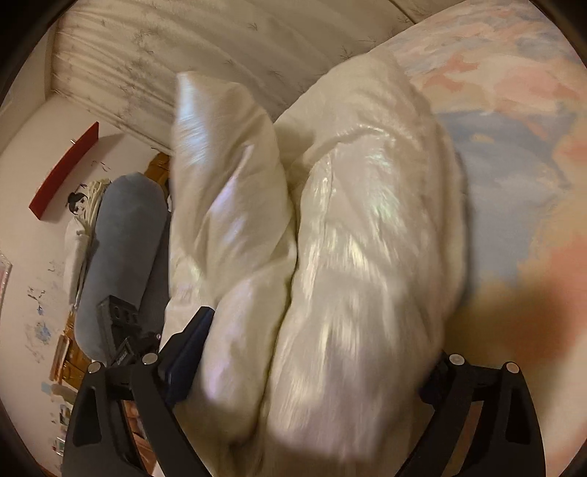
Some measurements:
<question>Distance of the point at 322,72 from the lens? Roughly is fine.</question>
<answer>~109 cm</answer>
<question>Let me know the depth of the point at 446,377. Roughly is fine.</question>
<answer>~6 cm</answer>
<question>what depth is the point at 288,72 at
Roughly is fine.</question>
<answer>~111 cm</answer>
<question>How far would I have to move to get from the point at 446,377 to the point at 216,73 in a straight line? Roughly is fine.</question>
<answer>~173 cm</answer>
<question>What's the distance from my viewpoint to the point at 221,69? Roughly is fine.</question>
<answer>~110 cm</answer>
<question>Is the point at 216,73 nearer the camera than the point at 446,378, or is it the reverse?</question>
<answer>The point at 446,378</answer>
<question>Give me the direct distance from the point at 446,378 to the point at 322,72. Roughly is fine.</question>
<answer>~152 cm</answer>
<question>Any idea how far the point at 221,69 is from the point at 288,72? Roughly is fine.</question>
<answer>~46 cm</answer>
